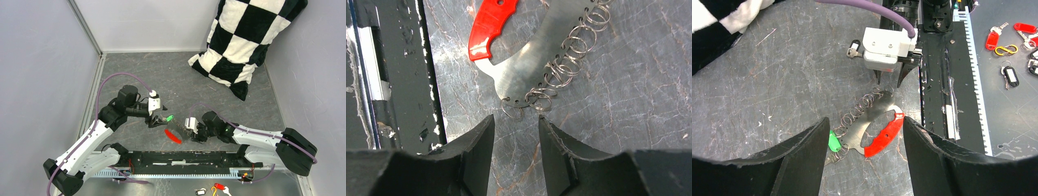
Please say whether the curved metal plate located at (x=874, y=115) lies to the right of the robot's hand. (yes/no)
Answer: yes
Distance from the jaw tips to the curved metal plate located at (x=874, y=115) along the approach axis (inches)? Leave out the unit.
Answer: 5.1
